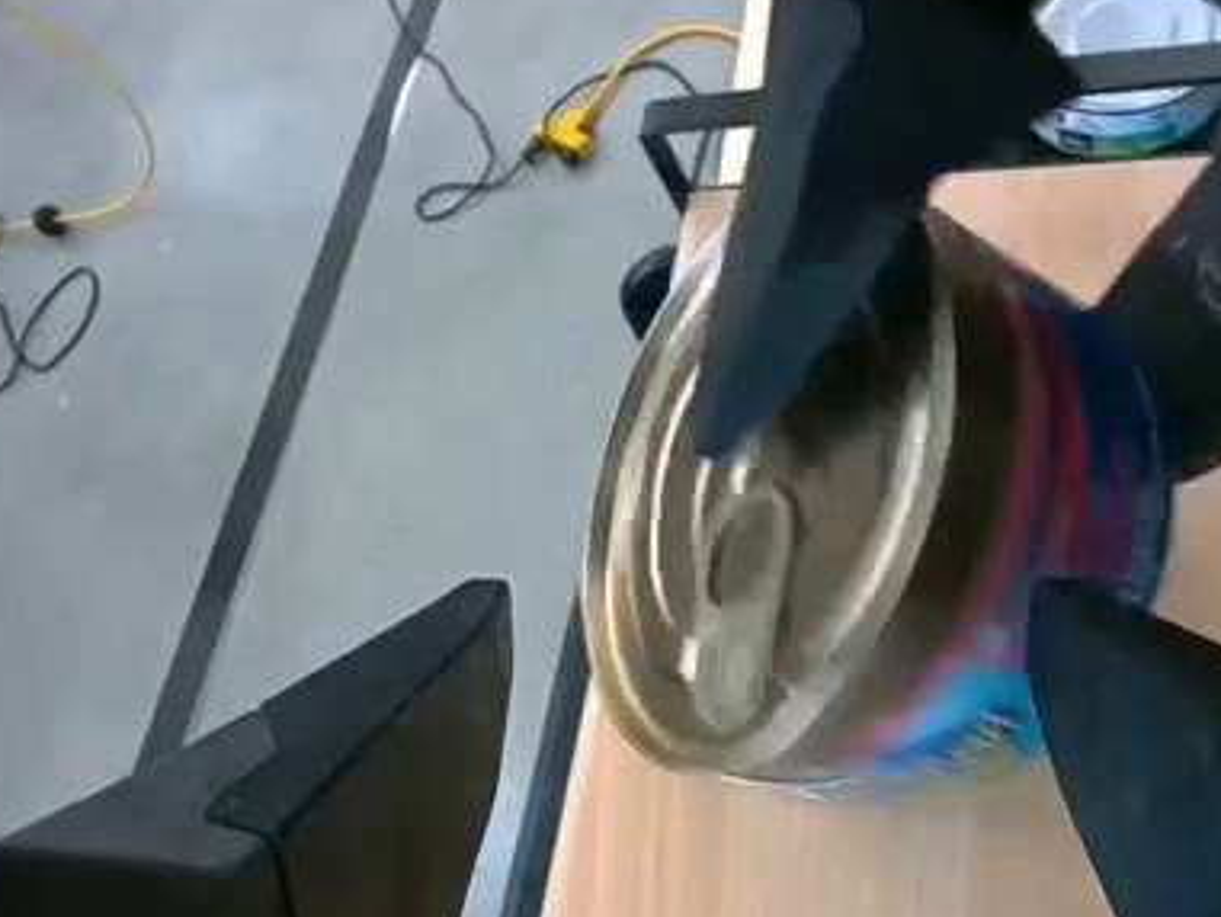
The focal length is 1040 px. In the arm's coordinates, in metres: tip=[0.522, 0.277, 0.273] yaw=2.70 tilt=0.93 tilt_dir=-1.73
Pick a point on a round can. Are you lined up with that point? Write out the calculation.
Round can: pixel (815, 569)
Spot straight below the gripper: (821, 675)
Offset right in the image ≈ 0.000 m
Offset up in the image ≈ 0.013 m
Image right, in the arm's axes = (cos(yaw), sin(yaw)) = (cos(2.70), sin(2.70)) = (-0.904, 0.427)
Image up, in the arm's axes = (-sin(yaw), cos(yaw)) = (-0.427, -0.904)
Move = offset right × image right + offset up × image up = 0.000 × (-0.904, 0.427) + 0.013 × (-0.427, -0.904) = (-0.006, -0.012) m
Target = tip + move = (0.522, 0.277) + (-0.006, -0.012) = (0.516, 0.265) m
Distance to move = √((-0.006)² + (-0.012)²) = 0.013 m
Lined up (within 0.02 m)? 0.013 < 0.02, so yes
